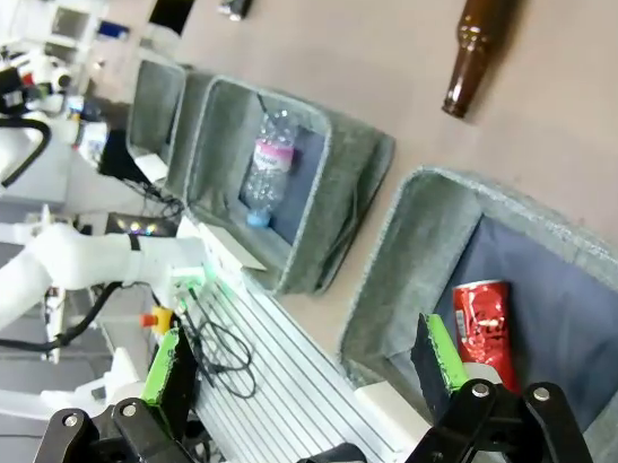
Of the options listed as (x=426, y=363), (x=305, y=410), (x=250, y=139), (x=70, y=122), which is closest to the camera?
(x=426, y=363)

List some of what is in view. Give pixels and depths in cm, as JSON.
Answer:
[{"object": "red can", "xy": [482, 329], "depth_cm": 32.4}, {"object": "basket", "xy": [426, 228], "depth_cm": 39.5}]

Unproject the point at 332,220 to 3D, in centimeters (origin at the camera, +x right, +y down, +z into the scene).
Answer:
(2.7, -1.2, 46.7)

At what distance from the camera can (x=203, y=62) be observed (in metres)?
0.829

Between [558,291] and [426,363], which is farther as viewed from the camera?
[558,291]

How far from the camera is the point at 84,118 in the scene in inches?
74.62

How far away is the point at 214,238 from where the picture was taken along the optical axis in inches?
22.77

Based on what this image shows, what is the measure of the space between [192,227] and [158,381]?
1.017 metres

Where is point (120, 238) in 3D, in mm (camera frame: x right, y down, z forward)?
(-446, 17, 906)

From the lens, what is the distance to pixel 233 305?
920 mm

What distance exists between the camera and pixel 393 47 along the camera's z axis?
47.6cm

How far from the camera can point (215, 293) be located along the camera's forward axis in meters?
0.974

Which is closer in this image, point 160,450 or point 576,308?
point 160,450

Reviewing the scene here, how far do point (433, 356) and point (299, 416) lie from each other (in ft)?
2.303

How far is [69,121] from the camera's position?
1.774 meters

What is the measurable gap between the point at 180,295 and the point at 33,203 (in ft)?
18.224

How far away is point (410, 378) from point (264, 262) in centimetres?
25.9

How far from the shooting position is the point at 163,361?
12.0cm
